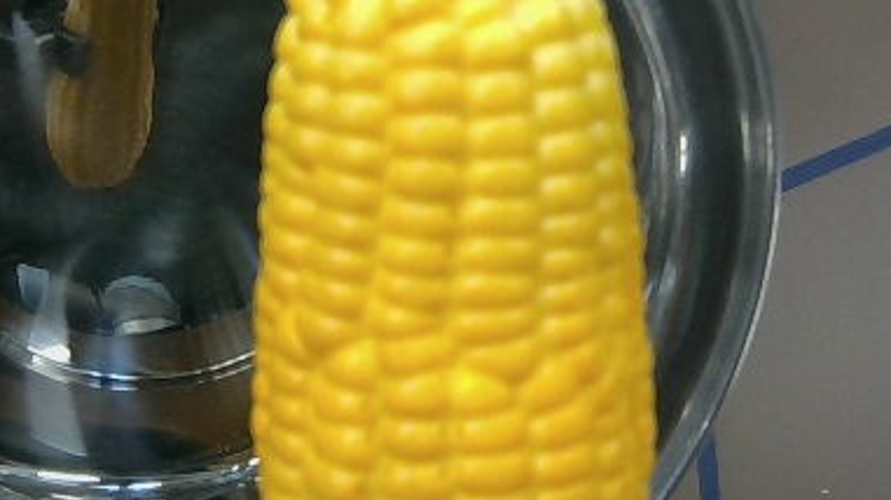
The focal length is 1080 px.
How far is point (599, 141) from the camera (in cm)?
10.2
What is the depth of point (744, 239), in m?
0.247
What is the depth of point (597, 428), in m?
0.107
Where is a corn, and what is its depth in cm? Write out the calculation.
Position in the image: (454, 414)
Edge pixels: (263, 204), (637, 204)
Apparent size = 637 - 263 = 374 px
Actual size: about 3.7 cm
Depth = focal length * actual size / apparent size = 1080 * 3.7 / 374 = 10.7 cm
